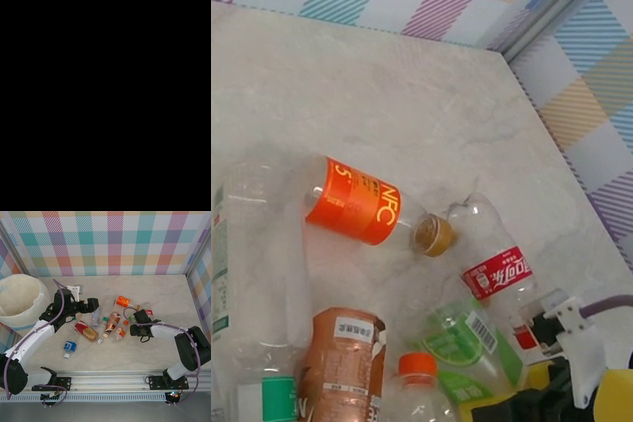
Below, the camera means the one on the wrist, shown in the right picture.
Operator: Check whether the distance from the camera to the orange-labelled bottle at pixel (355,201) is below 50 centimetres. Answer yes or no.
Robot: Yes.
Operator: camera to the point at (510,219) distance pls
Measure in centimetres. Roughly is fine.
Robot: 59 centimetres.
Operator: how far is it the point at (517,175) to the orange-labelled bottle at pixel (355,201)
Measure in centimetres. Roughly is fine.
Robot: 34 centimetres.
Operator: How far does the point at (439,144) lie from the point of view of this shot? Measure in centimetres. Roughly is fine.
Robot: 58 centimetres.
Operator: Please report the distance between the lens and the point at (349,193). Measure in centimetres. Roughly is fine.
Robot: 37 centimetres.
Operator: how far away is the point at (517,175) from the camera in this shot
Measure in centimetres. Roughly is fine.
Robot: 65 centimetres.
